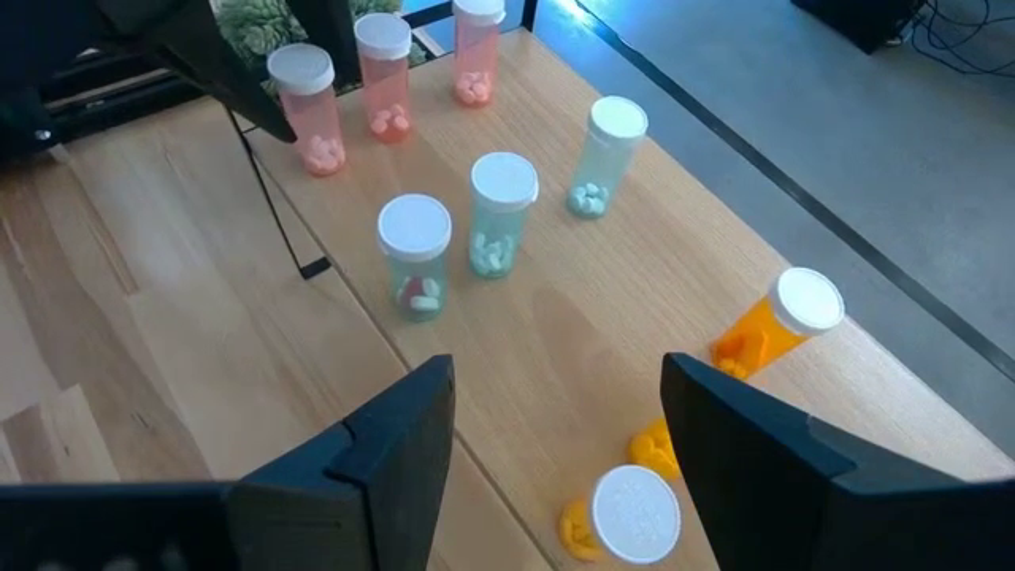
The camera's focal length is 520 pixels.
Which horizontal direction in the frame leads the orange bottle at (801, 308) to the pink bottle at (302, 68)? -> Left
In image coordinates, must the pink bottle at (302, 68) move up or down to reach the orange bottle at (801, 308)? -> Down
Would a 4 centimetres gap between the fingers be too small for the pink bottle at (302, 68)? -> Nope
